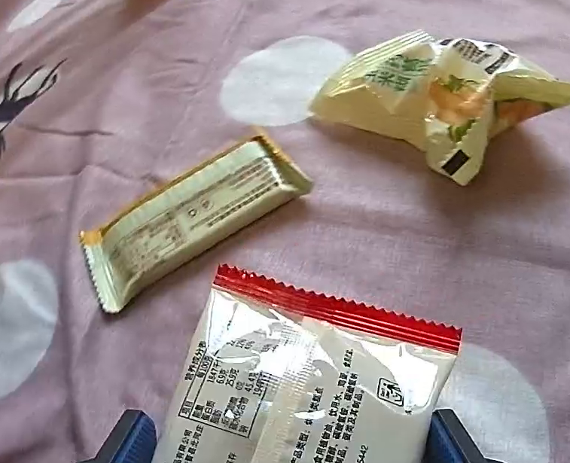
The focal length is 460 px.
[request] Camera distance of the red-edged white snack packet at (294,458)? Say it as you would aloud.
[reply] Nine centimetres.
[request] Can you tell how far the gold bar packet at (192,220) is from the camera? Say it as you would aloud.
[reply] Eighteen centimetres.
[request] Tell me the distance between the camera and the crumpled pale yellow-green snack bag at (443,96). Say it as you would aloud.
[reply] Seventeen centimetres.
